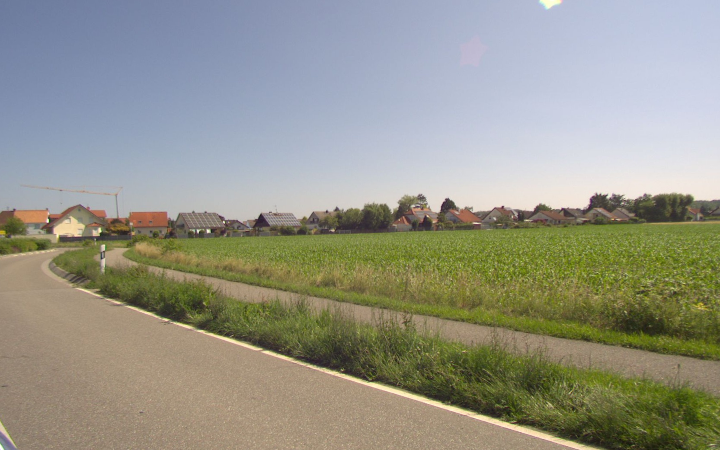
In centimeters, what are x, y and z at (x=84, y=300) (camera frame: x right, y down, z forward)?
(-646, 171, 979)

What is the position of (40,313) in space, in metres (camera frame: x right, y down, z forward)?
(-6.13, 1.65, 7.97)

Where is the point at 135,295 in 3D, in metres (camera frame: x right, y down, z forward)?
(-5.07, 1.54, 9.47)

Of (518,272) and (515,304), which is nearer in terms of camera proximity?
(515,304)

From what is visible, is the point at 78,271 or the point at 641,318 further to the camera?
the point at 78,271

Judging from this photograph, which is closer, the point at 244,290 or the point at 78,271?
the point at 244,290

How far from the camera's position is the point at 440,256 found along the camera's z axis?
24481 mm

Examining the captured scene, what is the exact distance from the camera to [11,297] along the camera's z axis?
32.7 ft

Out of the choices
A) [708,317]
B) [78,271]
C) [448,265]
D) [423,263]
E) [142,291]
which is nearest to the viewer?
[708,317]

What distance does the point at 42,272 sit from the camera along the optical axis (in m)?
16.8

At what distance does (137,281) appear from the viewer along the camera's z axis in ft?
34.6

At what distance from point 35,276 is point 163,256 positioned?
25.3 feet

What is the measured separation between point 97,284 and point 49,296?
2.16 metres

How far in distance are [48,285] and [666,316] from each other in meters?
15.7

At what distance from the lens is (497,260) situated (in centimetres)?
2173

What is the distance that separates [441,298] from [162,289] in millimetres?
6093

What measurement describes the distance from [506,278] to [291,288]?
312 inches

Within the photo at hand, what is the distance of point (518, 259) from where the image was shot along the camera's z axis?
21.1 m

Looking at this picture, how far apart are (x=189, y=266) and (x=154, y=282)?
8597 mm

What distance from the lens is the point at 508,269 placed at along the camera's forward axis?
18115 mm

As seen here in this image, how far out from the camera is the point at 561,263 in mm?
19589

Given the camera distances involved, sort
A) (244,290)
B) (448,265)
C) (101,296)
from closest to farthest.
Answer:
(101,296)
(244,290)
(448,265)

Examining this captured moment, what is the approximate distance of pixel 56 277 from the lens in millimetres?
15446
